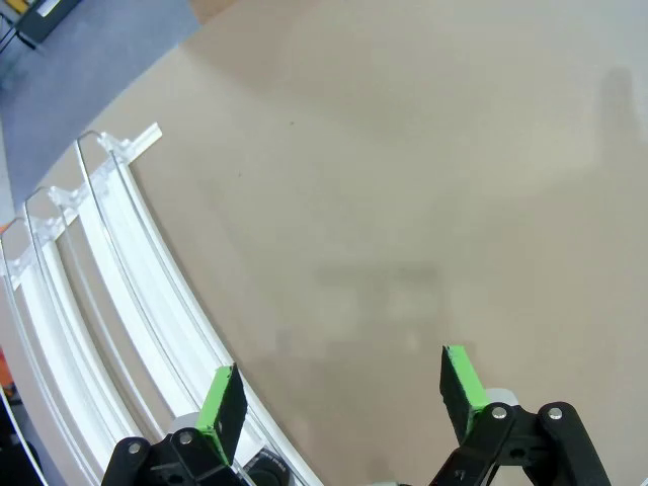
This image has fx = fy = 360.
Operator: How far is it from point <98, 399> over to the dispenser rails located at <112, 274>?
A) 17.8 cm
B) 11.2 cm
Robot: B)
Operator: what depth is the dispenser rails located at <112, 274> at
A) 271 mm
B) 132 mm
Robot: A)
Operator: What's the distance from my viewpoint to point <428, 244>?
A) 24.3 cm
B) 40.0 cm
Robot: A)
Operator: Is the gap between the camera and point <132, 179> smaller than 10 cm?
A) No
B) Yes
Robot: A)
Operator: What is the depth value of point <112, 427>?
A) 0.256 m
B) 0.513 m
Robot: A)
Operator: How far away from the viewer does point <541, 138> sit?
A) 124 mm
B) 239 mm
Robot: B)
